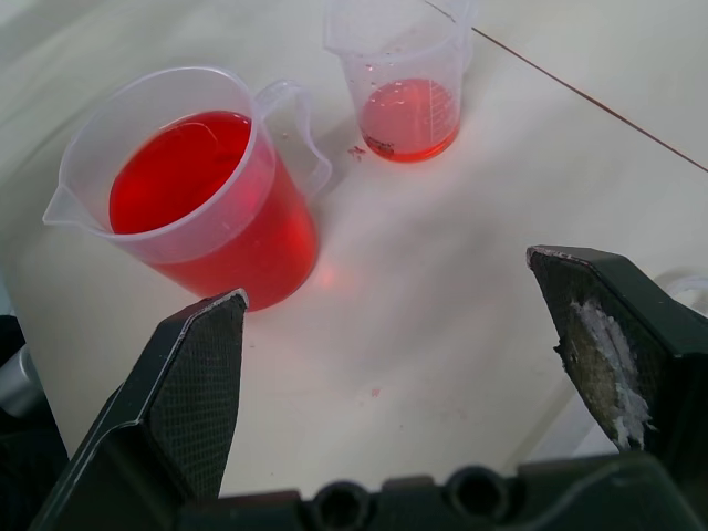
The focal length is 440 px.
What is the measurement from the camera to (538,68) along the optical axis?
0.288m

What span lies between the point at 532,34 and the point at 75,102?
13.97 inches

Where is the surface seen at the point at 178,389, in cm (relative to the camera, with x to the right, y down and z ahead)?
(-2.6, 1.9, 6.7)

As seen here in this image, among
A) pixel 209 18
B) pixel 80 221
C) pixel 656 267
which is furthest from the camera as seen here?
pixel 209 18

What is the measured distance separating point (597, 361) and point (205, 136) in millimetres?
201

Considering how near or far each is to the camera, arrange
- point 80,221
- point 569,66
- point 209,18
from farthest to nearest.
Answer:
point 209,18, point 569,66, point 80,221

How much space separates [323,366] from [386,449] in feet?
0.167

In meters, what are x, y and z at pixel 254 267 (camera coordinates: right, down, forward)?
(-0.044, 0.001, 0.208)

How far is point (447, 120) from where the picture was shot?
254 mm

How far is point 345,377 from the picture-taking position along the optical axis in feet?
0.731

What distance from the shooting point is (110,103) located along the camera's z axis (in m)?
0.191

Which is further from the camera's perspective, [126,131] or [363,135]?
[363,135]

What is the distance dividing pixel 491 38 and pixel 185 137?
22.3 centimetres

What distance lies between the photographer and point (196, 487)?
0.220 ft

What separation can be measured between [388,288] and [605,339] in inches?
6.69

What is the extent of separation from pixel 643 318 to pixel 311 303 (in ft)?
0.627

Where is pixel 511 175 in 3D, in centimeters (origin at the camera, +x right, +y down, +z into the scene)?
(9.6, -5.3, 25.7)

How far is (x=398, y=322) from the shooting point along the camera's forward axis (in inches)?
9.10

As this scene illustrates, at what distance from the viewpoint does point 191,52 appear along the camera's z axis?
35.2 cm

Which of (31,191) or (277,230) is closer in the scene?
(277,230)

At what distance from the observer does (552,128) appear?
10.47 inches

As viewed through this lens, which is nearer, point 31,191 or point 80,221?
point 80,221

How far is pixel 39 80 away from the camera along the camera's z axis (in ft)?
1.221
